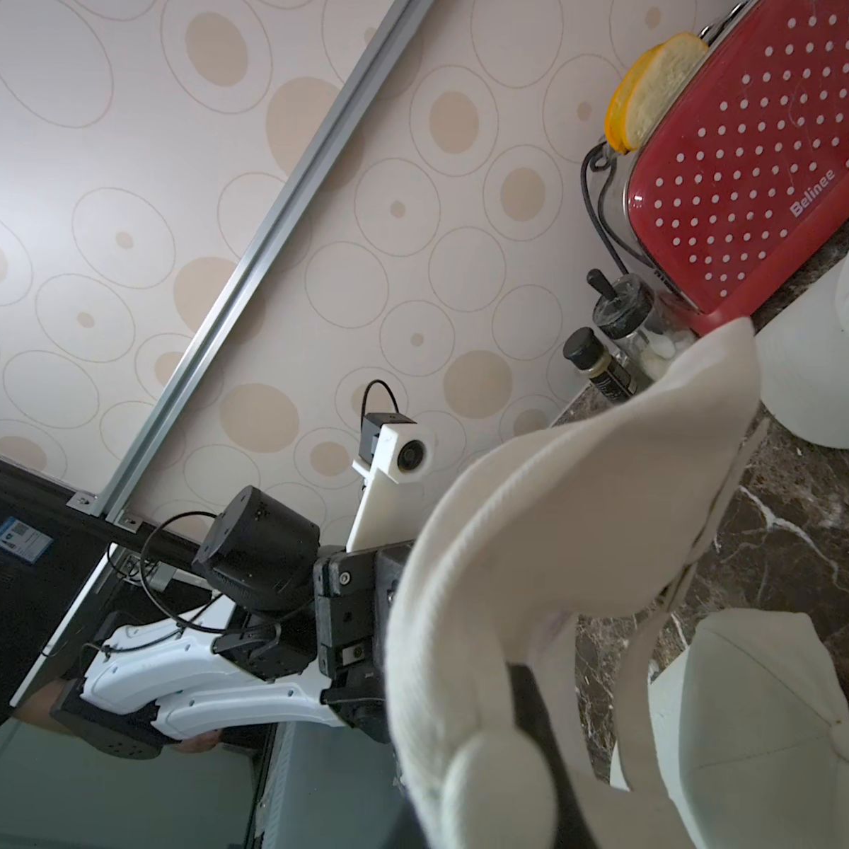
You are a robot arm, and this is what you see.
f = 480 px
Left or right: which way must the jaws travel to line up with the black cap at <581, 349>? right
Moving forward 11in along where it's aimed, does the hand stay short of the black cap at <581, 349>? yes
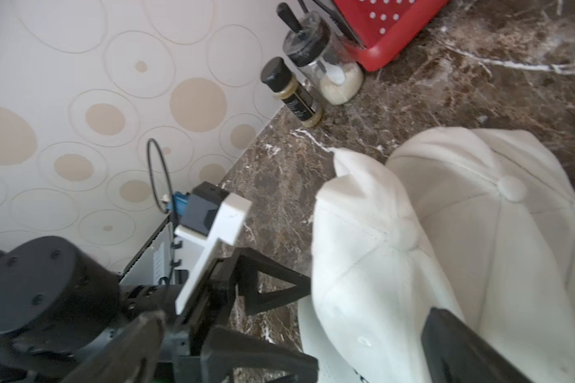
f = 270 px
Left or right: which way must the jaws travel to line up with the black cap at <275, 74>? left
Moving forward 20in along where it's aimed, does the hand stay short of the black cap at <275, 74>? no
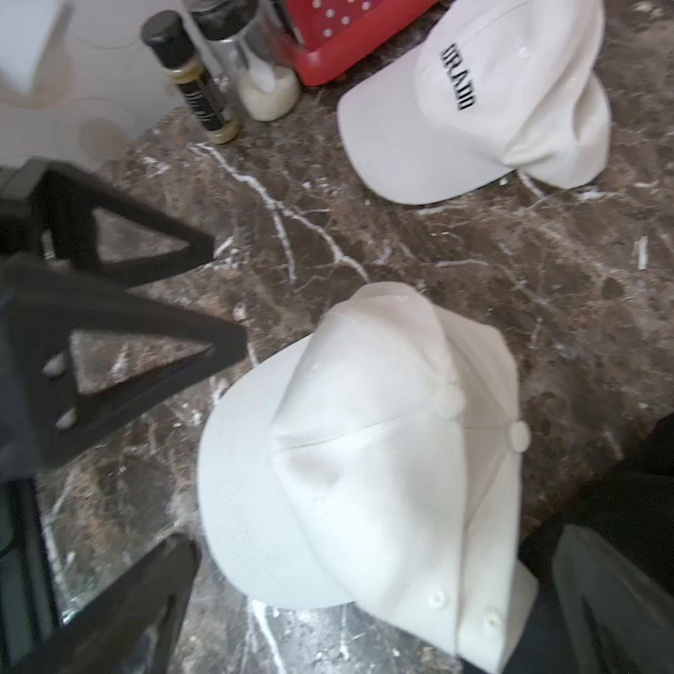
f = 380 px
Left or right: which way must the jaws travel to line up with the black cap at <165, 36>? left
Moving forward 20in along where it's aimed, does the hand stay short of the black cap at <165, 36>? no
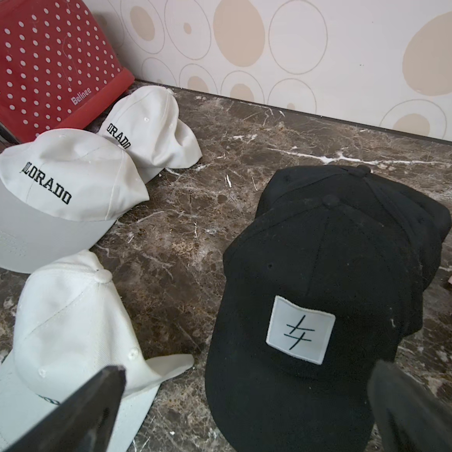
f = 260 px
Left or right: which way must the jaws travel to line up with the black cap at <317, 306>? right
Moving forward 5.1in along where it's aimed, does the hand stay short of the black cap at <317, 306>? no
